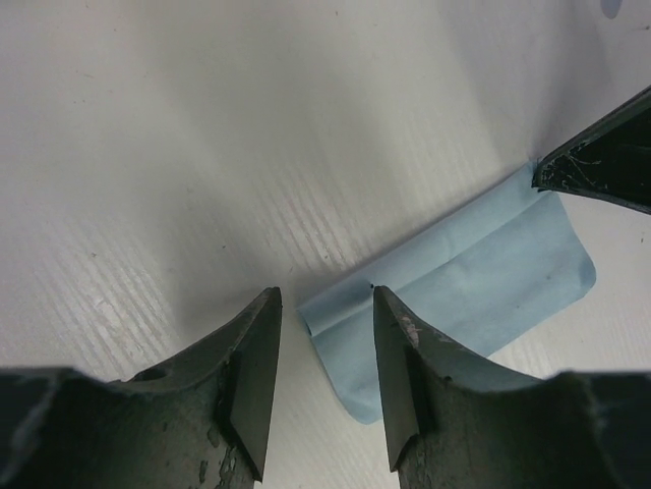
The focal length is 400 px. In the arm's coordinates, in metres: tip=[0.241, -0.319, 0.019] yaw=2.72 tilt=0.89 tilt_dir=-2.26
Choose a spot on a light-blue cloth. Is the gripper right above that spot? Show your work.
Light-blue cloth: pixel (500, 265)
Going straight down, the gripper lands at: (320, 292)
Offset right in the image ≈ 0.088 m
Offset up in the image ≈ 0.007 m
Image right, in the arm's axes = (cos(yaw), sin(yaw)) = (cos(2.72), sin(2.72)) = (-0.912, 0.409)
Image up, in the arm's axes = (-sin(yaw), cos(yaw)) = (-0.409, -0.912)
Move = offset right * image right + offset up * image up = 0.088 * (-0.912, 0.409) + 0.007 * (-0.409, -0.912) = (-0.083, 0.030) m
Target = tip + move = (0.241, -0.319) + (-0.083, 0.030) = (0.158, -0.289) m
Distance to move = sqrt((-0.083)^2 + 0.030^2) = 0.088 m
Lined up (within 0.02 m)? 0.088 >= 0.02, so no
